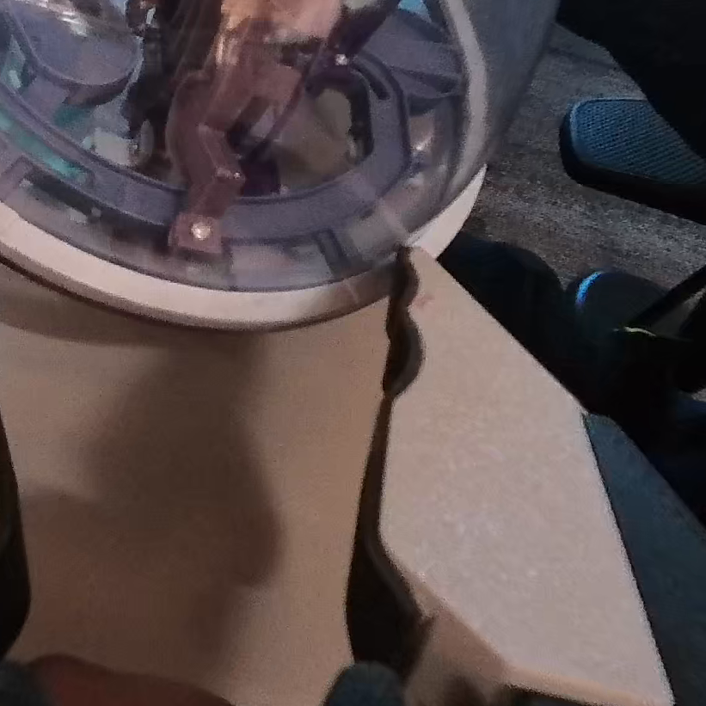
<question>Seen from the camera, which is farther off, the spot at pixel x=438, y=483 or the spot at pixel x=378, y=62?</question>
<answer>the spot at pixel x=378, y=62</answer>
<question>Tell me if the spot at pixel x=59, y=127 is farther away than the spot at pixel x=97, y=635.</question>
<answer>nope</answer>
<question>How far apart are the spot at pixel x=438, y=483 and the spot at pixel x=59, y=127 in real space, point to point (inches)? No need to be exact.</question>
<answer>roughly 3 inches</answer>
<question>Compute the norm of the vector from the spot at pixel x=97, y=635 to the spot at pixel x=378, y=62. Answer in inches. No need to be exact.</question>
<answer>roughly 5 inches</answer>
